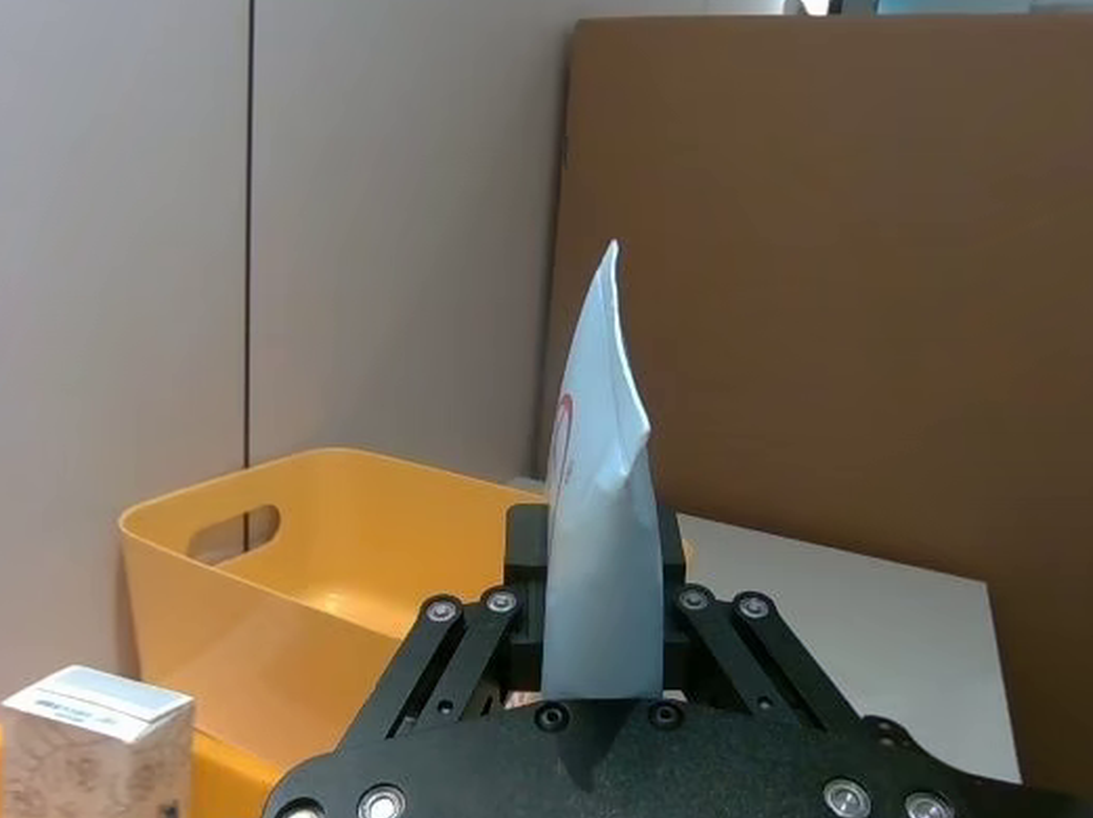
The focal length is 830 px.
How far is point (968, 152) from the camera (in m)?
0.737
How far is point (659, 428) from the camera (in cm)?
90.2
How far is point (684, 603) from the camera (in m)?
0.155
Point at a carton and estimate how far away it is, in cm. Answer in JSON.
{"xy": [95, 779], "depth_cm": 31.3}
